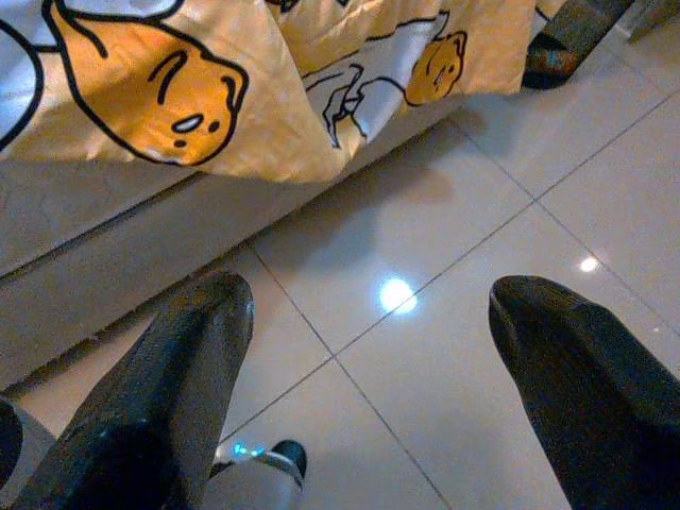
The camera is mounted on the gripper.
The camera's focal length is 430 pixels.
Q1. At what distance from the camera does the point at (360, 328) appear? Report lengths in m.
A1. Its depth is about 0.76m.

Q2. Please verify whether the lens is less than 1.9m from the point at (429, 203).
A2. yes

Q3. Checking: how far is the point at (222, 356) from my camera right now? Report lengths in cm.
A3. It's 8cm away.

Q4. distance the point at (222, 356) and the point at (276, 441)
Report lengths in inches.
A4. Best guess: 26in.

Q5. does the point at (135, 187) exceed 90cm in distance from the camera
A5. no

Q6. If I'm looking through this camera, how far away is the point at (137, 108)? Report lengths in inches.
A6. About 14in.

